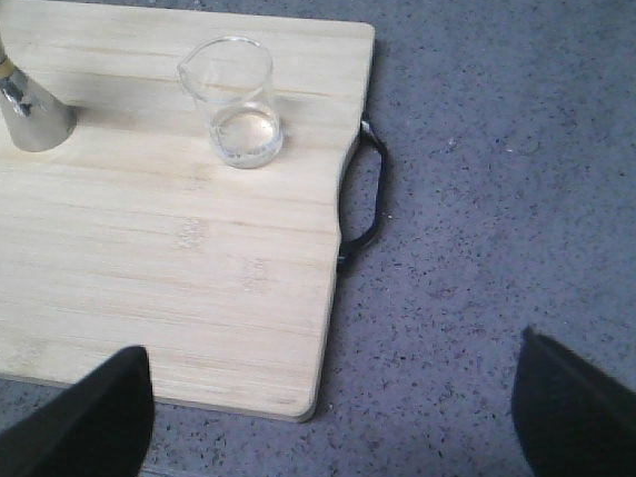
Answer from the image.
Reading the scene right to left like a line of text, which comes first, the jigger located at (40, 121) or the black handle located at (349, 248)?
The black handle.
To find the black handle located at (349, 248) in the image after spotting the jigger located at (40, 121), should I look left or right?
Right.
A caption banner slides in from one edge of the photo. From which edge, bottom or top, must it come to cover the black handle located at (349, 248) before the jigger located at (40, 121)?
Bottom.
